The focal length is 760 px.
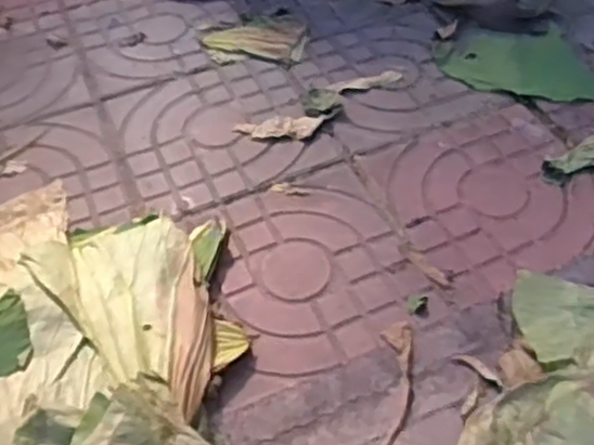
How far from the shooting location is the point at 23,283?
92.2cm

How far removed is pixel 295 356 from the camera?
91.4 cm

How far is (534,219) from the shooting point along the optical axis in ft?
3.356

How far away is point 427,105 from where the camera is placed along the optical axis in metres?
1.179

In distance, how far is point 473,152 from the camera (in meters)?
1.114

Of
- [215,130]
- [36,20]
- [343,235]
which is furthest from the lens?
[36,20]

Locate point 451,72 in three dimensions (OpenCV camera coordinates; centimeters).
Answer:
(25.5, -24.8, 122.2)

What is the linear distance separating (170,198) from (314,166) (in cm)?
21.0

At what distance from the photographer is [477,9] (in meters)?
1.289

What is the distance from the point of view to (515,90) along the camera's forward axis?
1.188m

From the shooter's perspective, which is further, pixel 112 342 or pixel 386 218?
pixel 386 218

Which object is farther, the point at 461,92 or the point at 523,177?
the point at 461,92

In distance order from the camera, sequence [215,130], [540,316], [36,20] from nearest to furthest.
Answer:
[540,316]
[215,130]
[36,20]

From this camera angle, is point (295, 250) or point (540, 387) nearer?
point (540, 387)

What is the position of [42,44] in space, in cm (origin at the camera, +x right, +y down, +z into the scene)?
(-44.0, -31.0, 131.9)

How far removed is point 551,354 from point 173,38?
0.816 m

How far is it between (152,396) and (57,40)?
764 mm

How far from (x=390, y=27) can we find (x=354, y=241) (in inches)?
18.96

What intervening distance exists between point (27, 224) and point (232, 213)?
10.71 inches

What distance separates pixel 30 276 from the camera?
0.931 meters

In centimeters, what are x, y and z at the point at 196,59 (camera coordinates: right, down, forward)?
(-16.9, -27.7, 127.3)

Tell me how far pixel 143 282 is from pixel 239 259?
0.128m

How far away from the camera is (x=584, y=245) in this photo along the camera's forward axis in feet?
3.238
